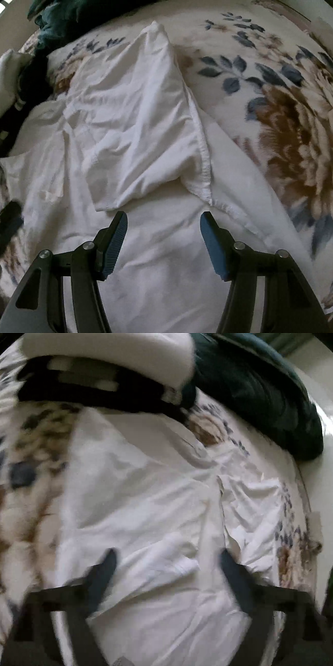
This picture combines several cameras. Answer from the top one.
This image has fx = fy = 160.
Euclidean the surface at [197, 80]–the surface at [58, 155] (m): 0.246
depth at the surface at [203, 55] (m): 0.210
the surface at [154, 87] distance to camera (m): 0.139
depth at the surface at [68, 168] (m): 0.202
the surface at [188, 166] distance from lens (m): 0.121
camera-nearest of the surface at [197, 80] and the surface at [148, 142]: surface at [148, 142]
